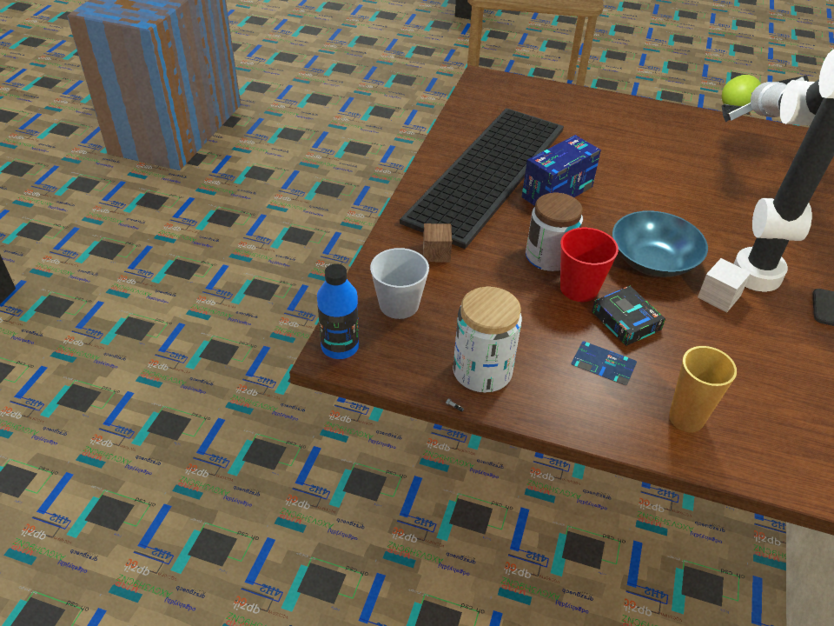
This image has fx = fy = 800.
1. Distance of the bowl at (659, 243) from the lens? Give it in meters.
1.38 m.
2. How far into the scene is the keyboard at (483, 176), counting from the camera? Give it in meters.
1.48 m.
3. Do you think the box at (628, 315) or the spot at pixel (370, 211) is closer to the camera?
The box at (628, 315).
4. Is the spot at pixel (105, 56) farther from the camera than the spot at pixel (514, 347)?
Yes.
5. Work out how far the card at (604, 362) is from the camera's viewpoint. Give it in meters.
1.19 m.
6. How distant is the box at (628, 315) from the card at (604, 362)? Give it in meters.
0.09 m.
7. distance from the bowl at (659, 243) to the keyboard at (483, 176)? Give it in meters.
0.34 m.
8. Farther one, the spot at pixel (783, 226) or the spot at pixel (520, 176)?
The spot at pixel (520, 176).
